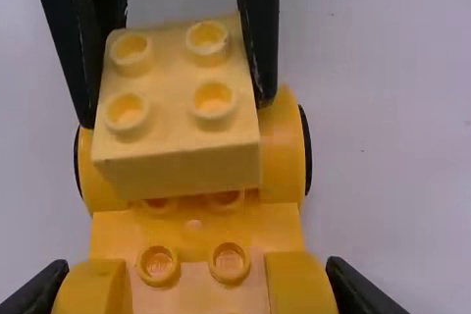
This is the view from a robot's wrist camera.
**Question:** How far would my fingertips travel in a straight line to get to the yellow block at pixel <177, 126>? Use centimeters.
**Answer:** 4 cm

